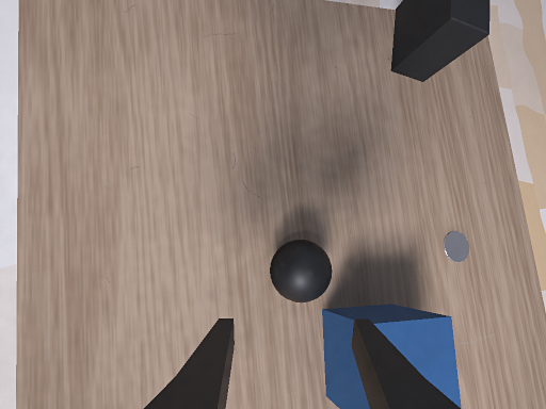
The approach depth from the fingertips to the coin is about five inches.
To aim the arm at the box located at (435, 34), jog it four inches right and five inches up.
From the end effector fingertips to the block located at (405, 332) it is three inches.
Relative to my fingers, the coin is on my right.
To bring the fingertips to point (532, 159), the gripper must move ten inches right, one inch up and eight inches forward.
